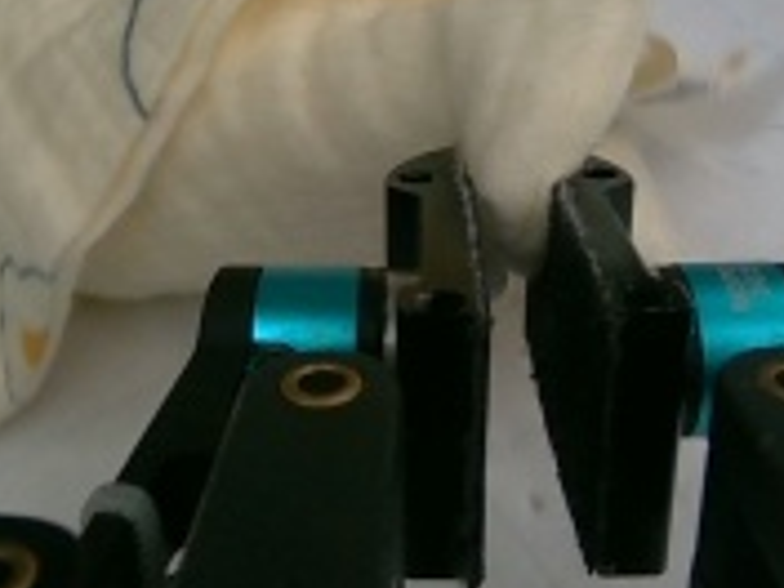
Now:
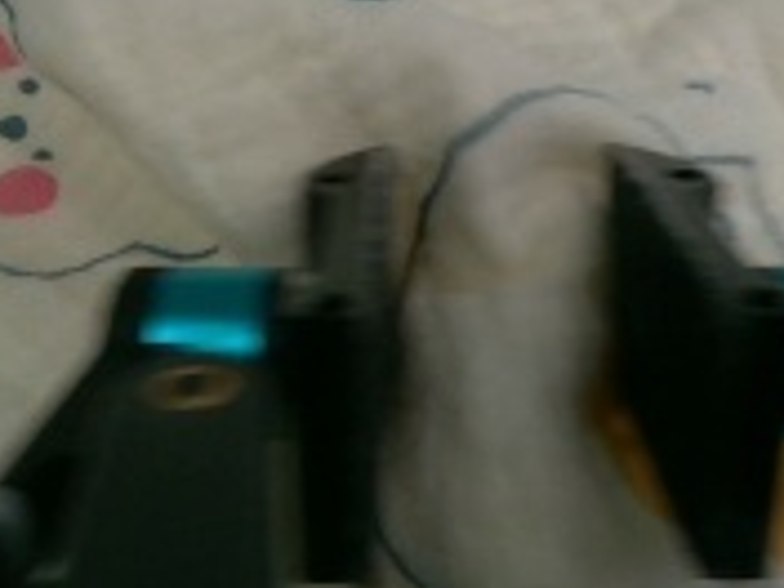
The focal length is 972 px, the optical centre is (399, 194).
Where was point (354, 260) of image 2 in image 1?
on the gripper
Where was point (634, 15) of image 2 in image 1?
out of view
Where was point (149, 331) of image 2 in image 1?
on the gripper
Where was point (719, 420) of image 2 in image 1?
on the gripper
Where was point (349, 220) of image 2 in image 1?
on the gripper
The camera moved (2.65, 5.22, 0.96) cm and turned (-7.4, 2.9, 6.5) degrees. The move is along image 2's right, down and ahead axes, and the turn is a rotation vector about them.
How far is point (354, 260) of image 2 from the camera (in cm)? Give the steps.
In image 1: it moves with the camera, so can't triangulate
Depth by eye ≈ 7.8 cm
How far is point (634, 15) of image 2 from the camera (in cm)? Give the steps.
In image 1: out of view, so can't triangulate
Depth by eye ≈ 11.8 cm
